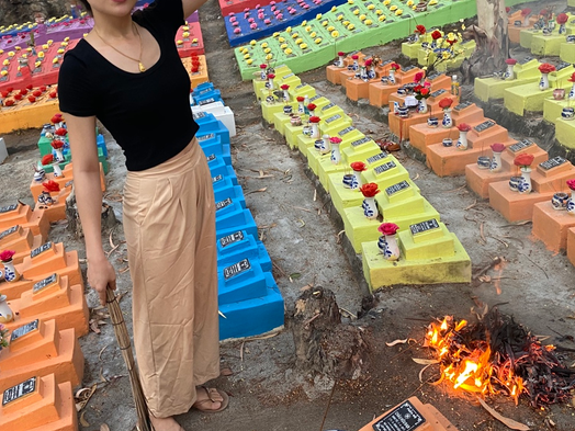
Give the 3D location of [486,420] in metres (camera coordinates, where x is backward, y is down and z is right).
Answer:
(-3.39, 1.24, 1.20)

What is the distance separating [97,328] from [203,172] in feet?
8.62

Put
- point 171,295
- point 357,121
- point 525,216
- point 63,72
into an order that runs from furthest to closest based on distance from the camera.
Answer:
point 357,121 > point 525,216 > point 171,295 > point 63,72

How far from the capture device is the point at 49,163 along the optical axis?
8223mm

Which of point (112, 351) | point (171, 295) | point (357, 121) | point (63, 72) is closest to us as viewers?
point (63, 72)

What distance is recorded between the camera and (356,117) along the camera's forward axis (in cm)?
962

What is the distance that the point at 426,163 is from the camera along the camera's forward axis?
757cm

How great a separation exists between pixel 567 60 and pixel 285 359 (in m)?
7.48

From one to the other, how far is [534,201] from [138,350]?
4278 mm

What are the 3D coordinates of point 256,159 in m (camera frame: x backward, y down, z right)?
(-8.78, -0.88, -0.49)

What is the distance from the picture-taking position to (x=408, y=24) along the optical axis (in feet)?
40.0

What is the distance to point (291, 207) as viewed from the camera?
23.7 feet

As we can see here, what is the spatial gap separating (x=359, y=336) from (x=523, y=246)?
2342 mm

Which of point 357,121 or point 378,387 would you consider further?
point 357,121

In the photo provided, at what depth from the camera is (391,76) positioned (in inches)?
371

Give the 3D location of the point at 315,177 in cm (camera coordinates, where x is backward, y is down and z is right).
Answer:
(-757, -52, 38)

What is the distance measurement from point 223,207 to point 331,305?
2172 millimetres

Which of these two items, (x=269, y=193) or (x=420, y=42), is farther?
(x=420, y=42)

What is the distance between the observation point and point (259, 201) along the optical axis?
24.5ft

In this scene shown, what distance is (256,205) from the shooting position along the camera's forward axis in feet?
24.1

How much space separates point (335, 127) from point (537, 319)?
4060 mm

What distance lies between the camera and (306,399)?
3834 mm

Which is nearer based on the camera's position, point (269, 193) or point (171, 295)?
point (171, 295)
